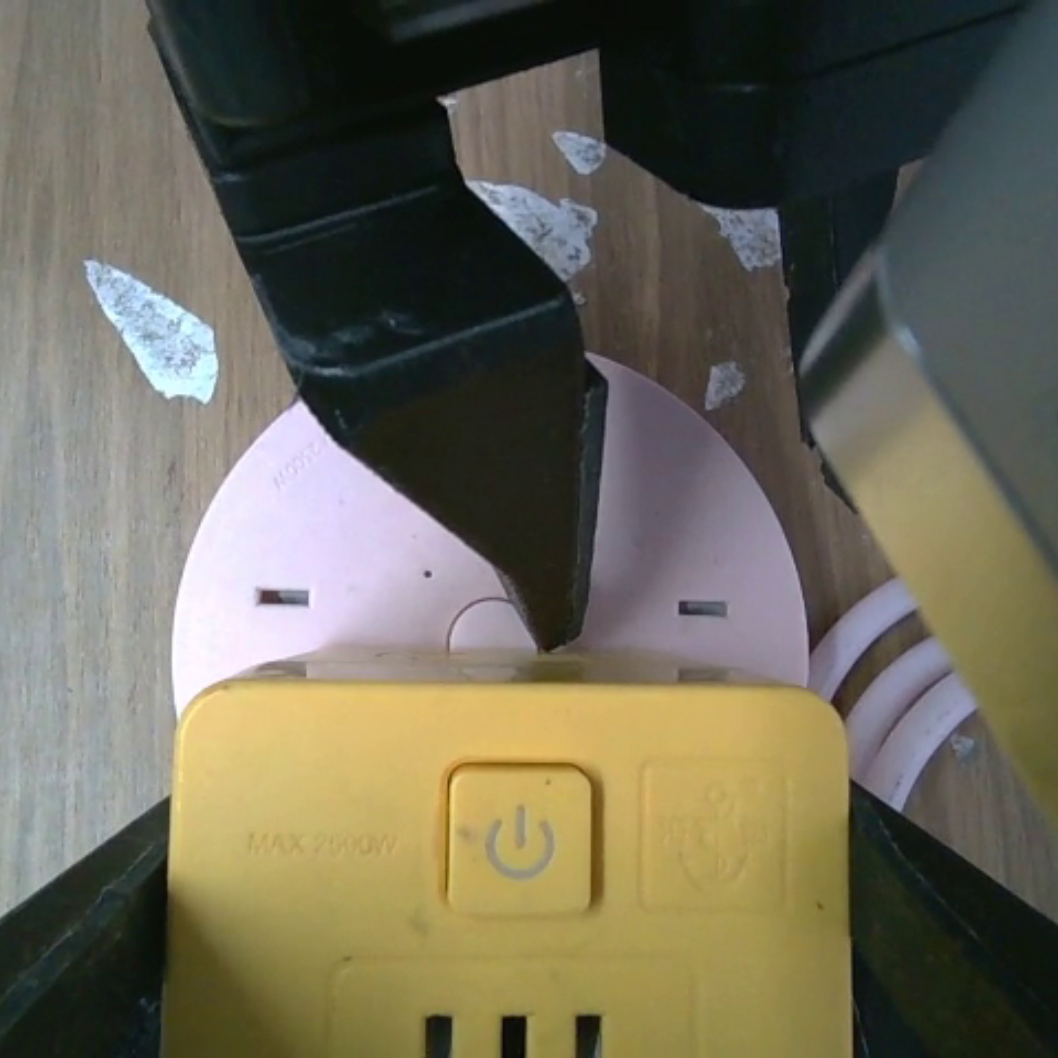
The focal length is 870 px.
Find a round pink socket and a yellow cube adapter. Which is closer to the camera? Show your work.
Round pink socket: at (311, 556), depth: about 14.0 cm
Yellow cube adapter: at (452, 854), depth: about 7.3 cm
Depths: 7.3 < 14.0
Closer: yellow cube adapter
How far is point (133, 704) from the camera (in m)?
0.160
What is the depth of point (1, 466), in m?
0.165
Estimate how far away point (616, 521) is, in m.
0.142
